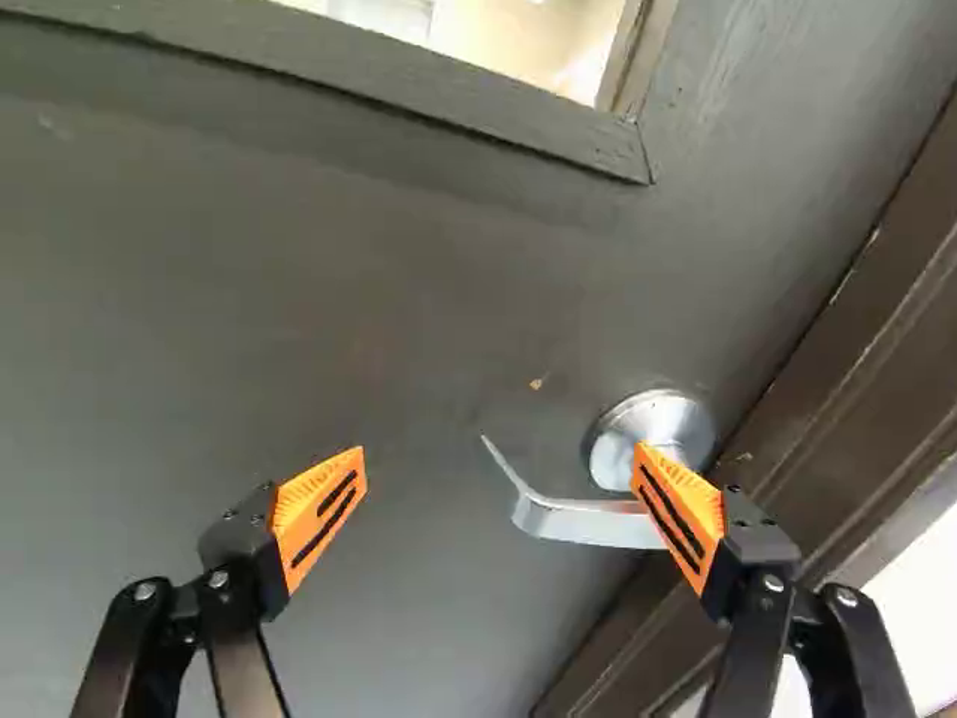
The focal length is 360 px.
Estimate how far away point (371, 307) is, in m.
0.172
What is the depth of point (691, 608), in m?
0.260
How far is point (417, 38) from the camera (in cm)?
13.4
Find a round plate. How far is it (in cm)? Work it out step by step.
Position in the image: (666, 419)
Endpoints: (586, 456), (710, 419)
Span in pixels = sqrt((710 - 586)**2 + (456 - 419)**2) = 129 px
Physical span ~ 8.1 cm
Depth = focal length * physical span / span in pixels = 360 * 8.1 / 129 = 22.6 cm
